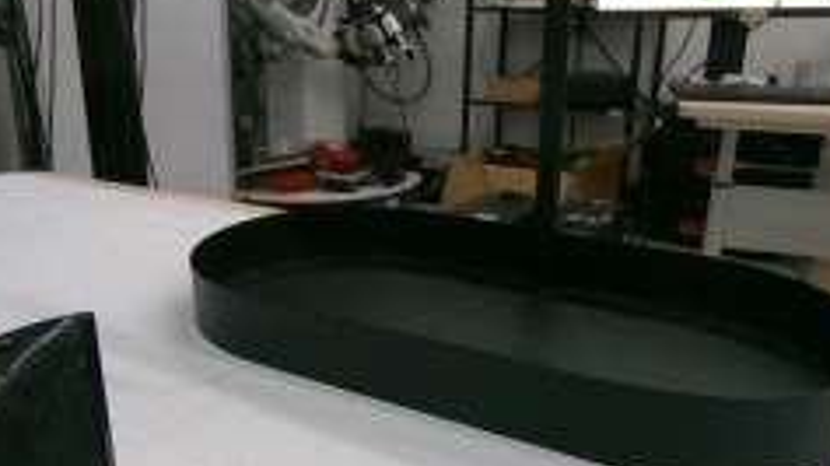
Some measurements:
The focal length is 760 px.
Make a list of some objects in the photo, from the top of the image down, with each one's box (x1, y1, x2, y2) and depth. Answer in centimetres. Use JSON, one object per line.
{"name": "cardboard box", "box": [487, 77, 539, 105], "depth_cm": 313.5}
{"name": "cardboard box", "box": [441, 137, 637, 210], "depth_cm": 252.4}

